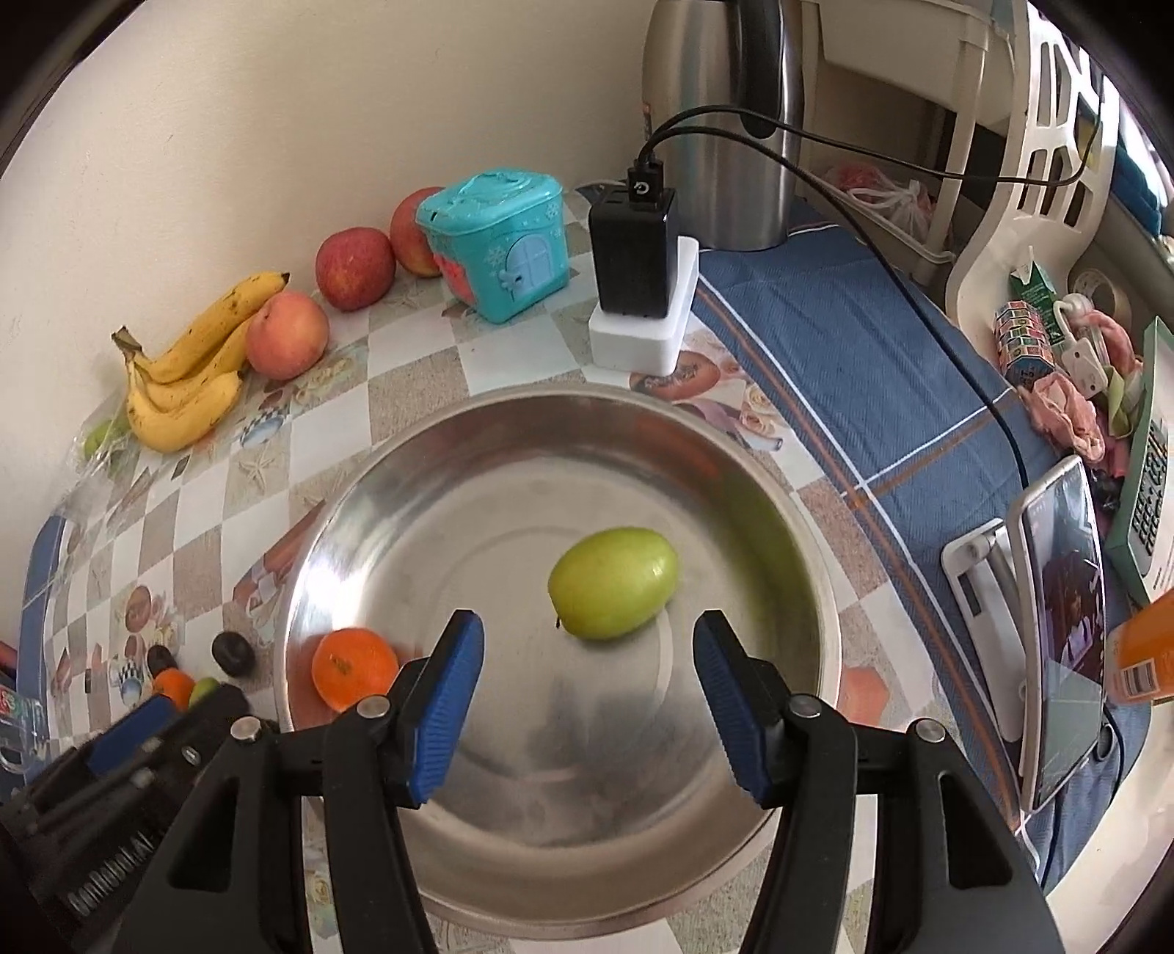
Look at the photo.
Q1. If a wiper moved rightward across the whole photo, which would it pass later, the orange near column 352, row 667 or the steel kettle?
[1] the steel kettle
[2] the orange
A1. 1

Q2. If you pan a magnifier upward starting at the photo's bottom edge, which of the steel kettle or the orange near column 352, row 667 does it pass over first?
[1] the orange
[2] the steel kettle
A2. 1

Q3. Does a band rising from the image's bottom edge touch the green fruit near column 613, row 581 before it touches the black charger?
[1] no
[2] yes
A3. 2

Q4. Assuming the steel kettle and the orange near column 352, row 667 were identical in real size, which would cover fewer pixels, the steel kettle or the orange near column 352, row 667?
[1] the orange
[2] the steel kettle
A4. 2

Q5. Leaving out the nearer of the black charger and the steel kettle to the camera, is the black charger the one left?
[1] yes
[2] no
A5. 2

Q6. In the camera image, which way does the gripper travel when it goes straight from the black charger over to the orange near column 352, row 667: right or left?
[1] right
[2] left
A6. 2

